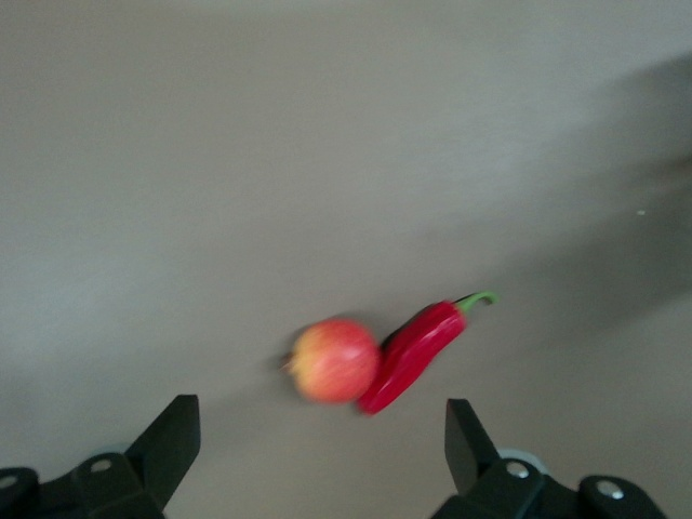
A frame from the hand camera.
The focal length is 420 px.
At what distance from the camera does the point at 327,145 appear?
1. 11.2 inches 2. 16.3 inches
2
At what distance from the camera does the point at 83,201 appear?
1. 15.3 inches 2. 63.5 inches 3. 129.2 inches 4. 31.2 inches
1
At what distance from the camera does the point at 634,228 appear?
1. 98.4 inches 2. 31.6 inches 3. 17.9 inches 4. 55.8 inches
3
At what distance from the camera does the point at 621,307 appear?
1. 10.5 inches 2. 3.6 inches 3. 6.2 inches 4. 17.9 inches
4
